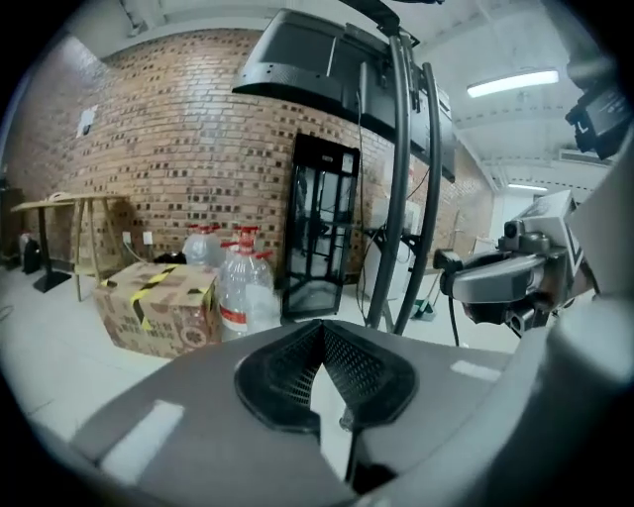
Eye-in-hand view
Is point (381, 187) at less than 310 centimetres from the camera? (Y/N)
Y
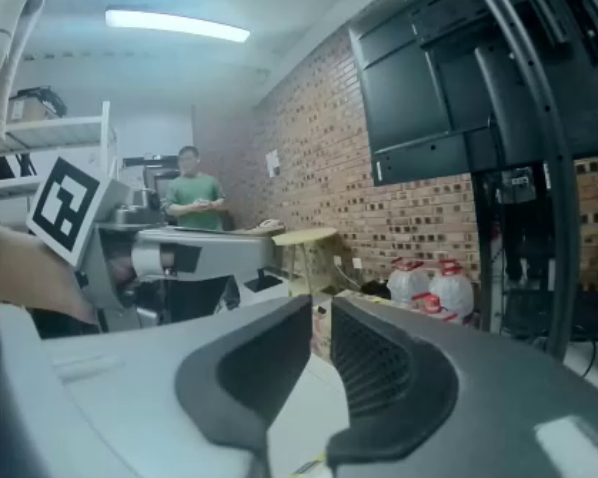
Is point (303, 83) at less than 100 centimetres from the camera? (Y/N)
N
